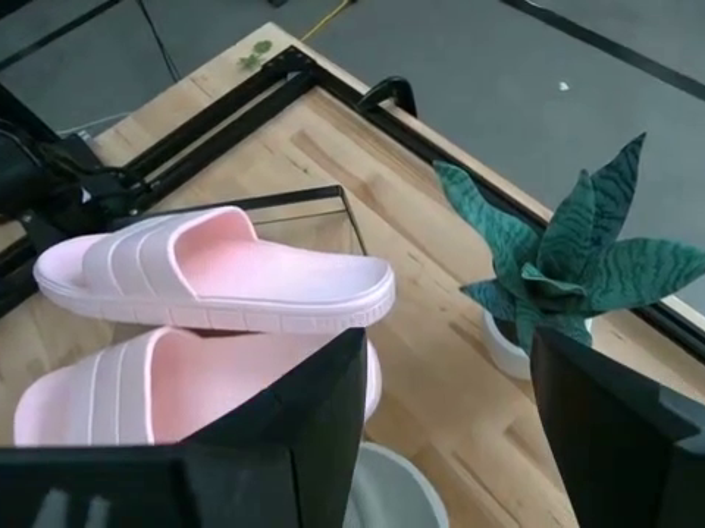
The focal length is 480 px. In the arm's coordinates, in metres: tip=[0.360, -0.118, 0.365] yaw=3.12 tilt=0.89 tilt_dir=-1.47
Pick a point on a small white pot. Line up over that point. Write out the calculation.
Small white pot: at (507, 351)
Going straight down, the gripper lands at: (484, 491)
Gap right in the image ~ 0.029 m
Gap up in the image ~ 0.107 m
Image right, in the arm's axes = (cos(yaw), sin(yaw)) = (cos(3.12), sin(3.12)) = (-1.000, 0.022)
Image up, in the arm's axes = (-sin(yaw), cos(yaw)) = (-0.022, -1.000)
Move = gap right * image right + gap up * image up = 0.029 * (-1.000, 0.022) + 0.107 * (-0.022, -1.000) = (-0.031, -0.106) m
Goal = tip + move = (0.360, -0.118) + (-0.031, -0.106) = (0.329, -0.224) m
Length of the move = sqrt((-0.031)**2 + (-0.106)**2) = 0.110 m
Lined up to begin with (within 0.02 m)? 0.110 >= 0.02, so no
